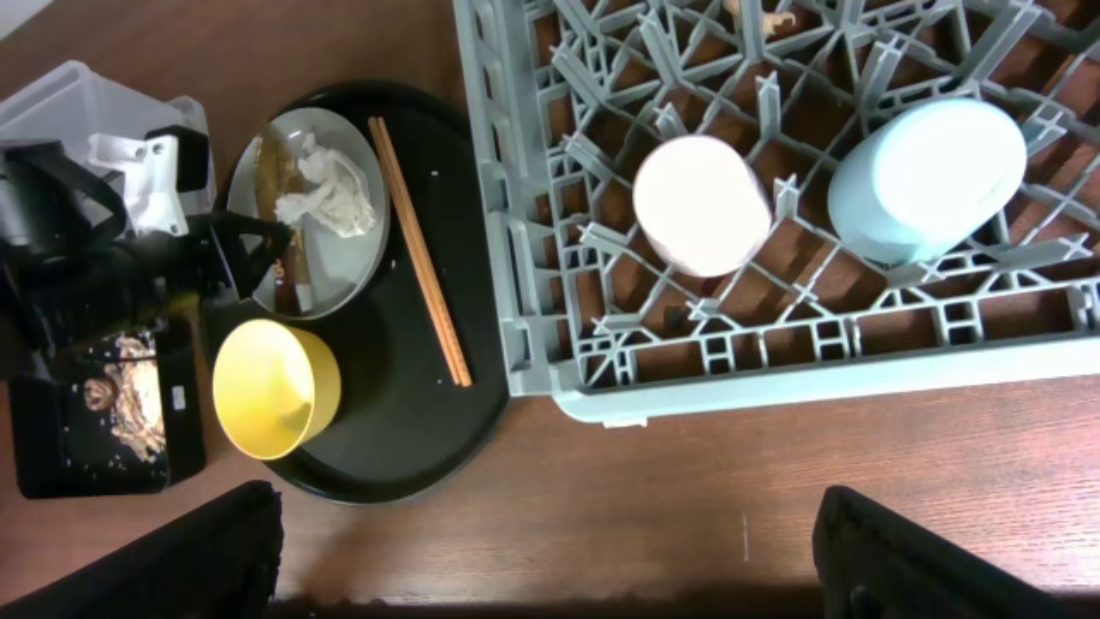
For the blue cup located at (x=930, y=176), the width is 6.4 cm.
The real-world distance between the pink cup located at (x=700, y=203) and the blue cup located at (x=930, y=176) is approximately 9.7 cm.
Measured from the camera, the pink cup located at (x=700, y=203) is 27.6 cm away.
